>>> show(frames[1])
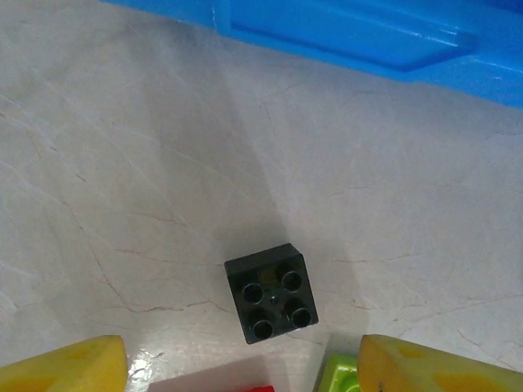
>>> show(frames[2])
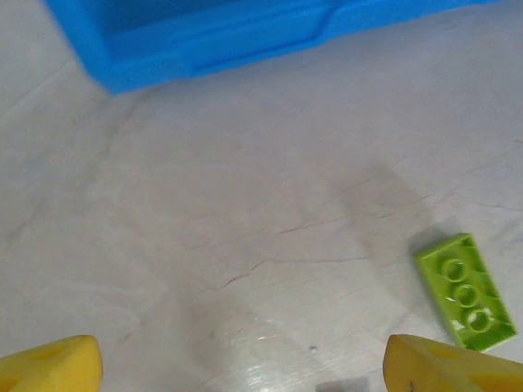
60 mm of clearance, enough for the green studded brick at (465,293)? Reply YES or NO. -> YES.
